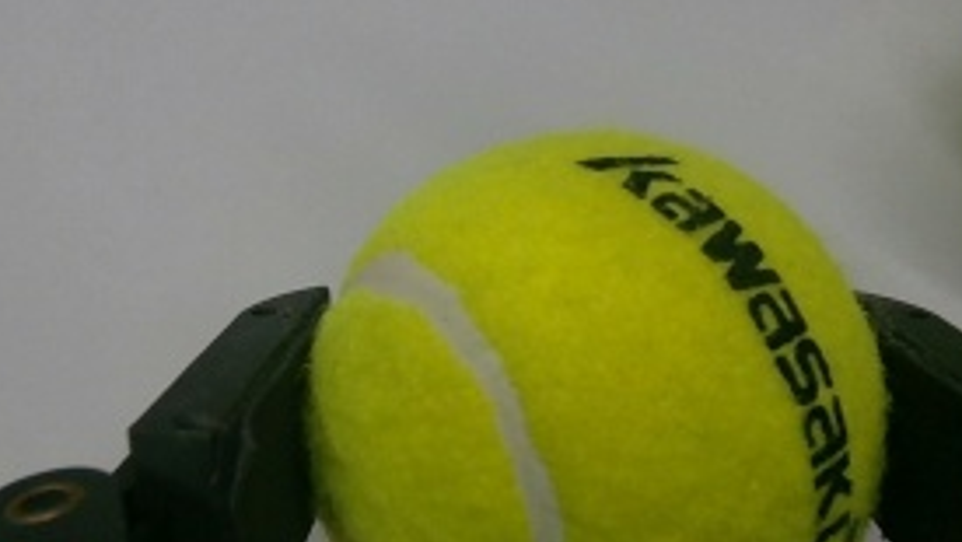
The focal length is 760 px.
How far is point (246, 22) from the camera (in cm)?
18.4
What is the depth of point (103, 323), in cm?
15.1
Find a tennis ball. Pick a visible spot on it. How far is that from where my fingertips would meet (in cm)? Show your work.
Where the fingertips would meet: at (576, 337), depth ≈ 11.2 cm
Tennis ball: at (596, 375), depth ≈ 5.3 cm
Ahead = object depth - fingertip depth = 5.3 - 11.2 = -5.9 cm
Right of the fingertips ≈ -0.3 cm
Down from the fingertips ≈ -0.1 cm
Distance = √(ahead² + right² + down²) = √((-5.9)² + (-0.3)² + (-0.1)²) = 5.9 cm
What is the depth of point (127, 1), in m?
0.189
